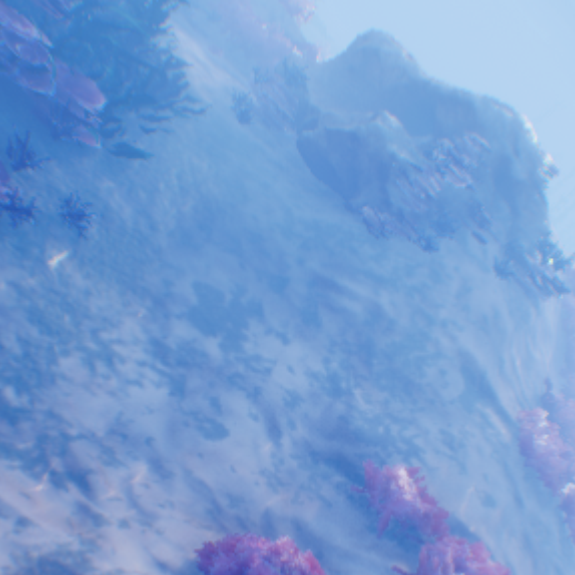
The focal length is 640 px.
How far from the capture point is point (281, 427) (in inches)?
394

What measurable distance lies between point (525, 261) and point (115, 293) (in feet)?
33.3

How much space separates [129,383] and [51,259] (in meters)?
2.02

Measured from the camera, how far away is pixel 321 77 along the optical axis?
1852 centimetres

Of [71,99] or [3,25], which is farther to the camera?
[71,99]

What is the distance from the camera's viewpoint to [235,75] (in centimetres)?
2044

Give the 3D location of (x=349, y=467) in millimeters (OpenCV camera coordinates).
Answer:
(1017, 2989, 10087)

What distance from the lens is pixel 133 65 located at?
13.3 metres

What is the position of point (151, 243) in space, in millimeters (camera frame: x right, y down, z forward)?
(-2210, -591, 10998)

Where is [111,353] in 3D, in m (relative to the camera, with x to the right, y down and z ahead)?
(-2.47, 1.01, 9.13)

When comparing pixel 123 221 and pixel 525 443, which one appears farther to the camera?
pixel 525 443

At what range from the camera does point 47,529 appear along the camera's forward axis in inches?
268

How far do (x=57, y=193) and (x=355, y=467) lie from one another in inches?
244

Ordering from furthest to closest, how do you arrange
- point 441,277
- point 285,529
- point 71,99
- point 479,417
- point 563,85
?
point 563,85 → point 441,277 → point 479,417 → point 71,99 → point 285,529

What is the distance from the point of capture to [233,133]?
15.5 meters

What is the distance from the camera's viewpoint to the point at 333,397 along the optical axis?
11016 millimetres

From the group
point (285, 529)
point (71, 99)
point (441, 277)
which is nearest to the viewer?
point (285, 529)

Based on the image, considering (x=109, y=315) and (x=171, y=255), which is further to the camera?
(x=171, y=255)

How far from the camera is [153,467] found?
8.39 metres

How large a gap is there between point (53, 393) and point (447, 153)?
32.1 ft

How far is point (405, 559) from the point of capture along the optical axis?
9032 mm

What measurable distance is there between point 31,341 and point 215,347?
290 centimetres

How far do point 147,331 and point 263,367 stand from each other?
205 cm
